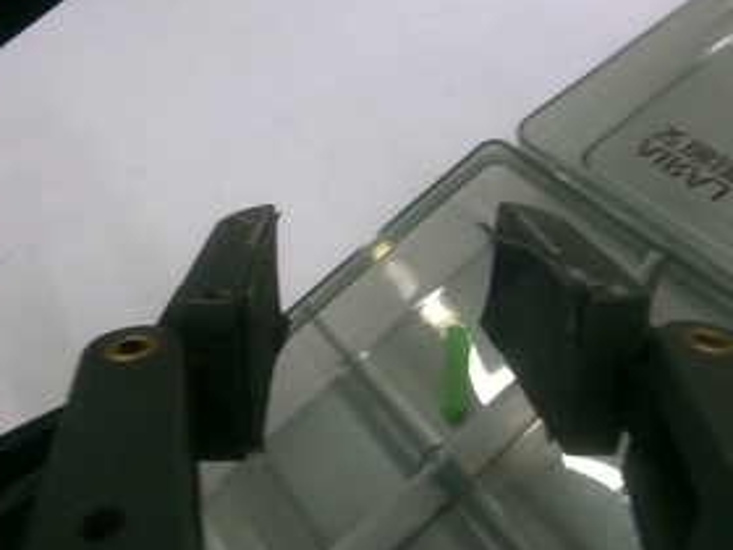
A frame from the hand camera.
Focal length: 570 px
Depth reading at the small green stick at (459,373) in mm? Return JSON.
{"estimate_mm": 160}

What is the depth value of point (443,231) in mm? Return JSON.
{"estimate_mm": 185}

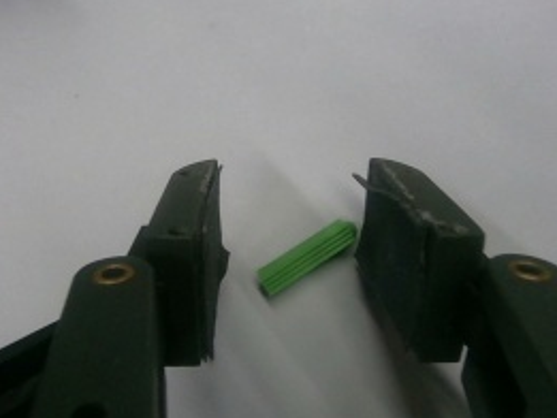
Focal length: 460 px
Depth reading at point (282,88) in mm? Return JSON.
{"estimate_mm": 135}

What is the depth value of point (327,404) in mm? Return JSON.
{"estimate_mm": 96}

